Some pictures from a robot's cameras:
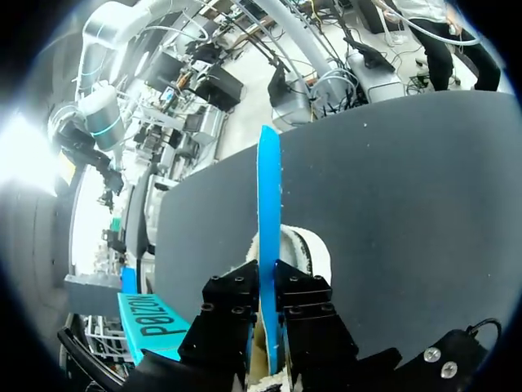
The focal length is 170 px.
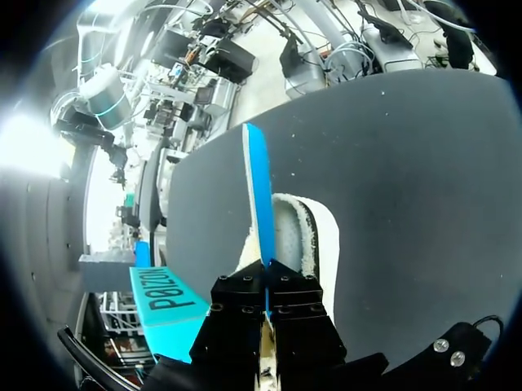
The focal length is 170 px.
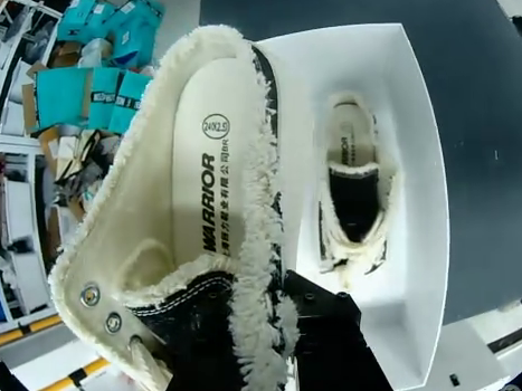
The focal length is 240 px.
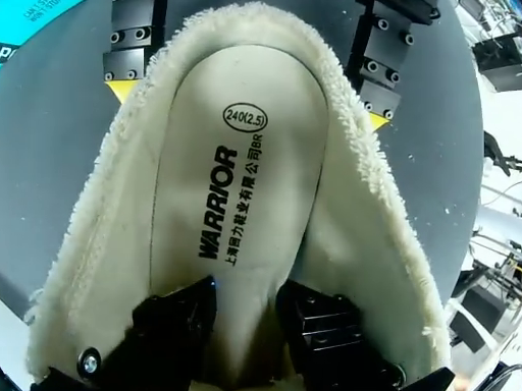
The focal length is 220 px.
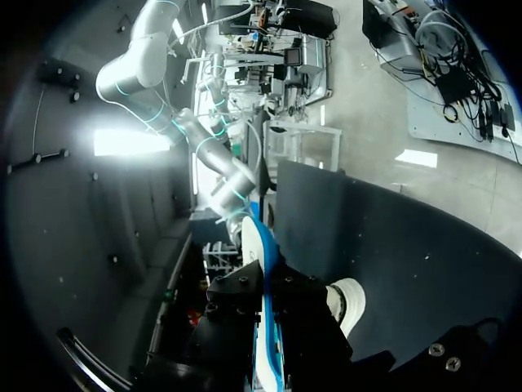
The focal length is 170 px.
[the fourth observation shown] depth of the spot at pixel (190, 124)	8.1 cm
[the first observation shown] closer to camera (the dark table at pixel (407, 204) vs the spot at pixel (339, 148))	the dark table at pixel (407, 204)
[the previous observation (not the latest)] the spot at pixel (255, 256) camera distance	9.0 cm
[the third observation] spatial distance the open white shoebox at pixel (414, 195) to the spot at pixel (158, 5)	203.4 cm
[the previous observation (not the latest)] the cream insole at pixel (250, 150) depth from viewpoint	8.3 cm
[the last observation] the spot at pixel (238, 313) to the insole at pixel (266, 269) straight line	3.6 cm
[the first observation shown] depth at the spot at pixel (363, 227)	15.0 cm
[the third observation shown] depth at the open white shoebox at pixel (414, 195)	24.9 cm
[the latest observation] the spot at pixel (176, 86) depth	335.0 cm
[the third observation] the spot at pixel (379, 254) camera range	22.9 cm
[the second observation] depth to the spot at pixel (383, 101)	12.8 cm
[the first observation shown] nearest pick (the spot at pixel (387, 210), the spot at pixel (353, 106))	the spot at pixel (387, 210)
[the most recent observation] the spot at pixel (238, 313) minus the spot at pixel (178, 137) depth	-48.1 cm
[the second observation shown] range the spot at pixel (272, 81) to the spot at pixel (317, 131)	160.8 cm
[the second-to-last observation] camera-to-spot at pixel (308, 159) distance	8.4 cm
